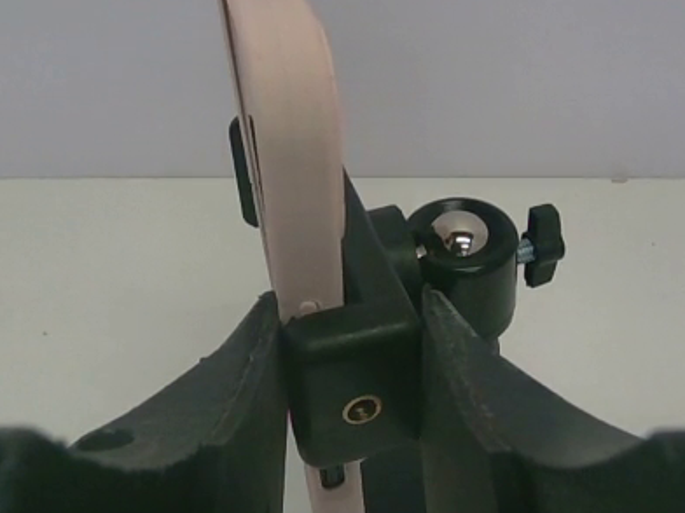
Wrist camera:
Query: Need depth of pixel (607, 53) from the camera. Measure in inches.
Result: About 13.2 inches.
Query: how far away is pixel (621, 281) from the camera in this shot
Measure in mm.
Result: About 362 millimetres.
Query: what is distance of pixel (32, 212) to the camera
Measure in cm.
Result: About 41.7 centimetres.
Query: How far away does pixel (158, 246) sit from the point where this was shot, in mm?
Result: About 395 millimetres.
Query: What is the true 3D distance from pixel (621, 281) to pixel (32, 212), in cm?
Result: About 34.5 centimetres.
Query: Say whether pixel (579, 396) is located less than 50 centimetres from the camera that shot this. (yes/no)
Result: Yes.
